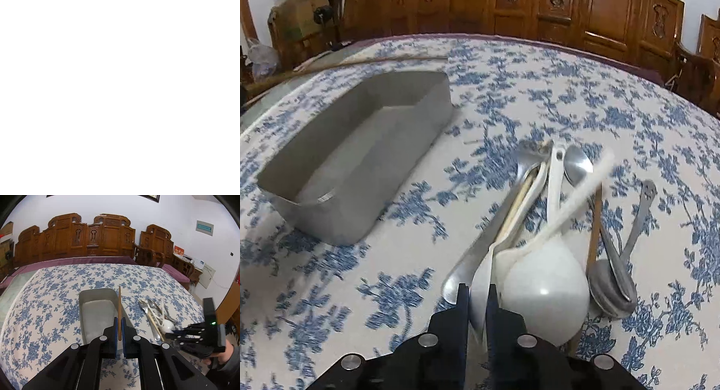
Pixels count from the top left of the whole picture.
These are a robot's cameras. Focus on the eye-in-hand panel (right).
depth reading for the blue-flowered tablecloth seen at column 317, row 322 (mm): 130
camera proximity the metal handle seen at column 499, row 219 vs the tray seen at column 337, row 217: tray
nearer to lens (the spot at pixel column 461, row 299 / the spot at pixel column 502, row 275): spot at pixel column 461, row 299
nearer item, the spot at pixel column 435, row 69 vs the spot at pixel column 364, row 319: spot at pixel column 364, row 319
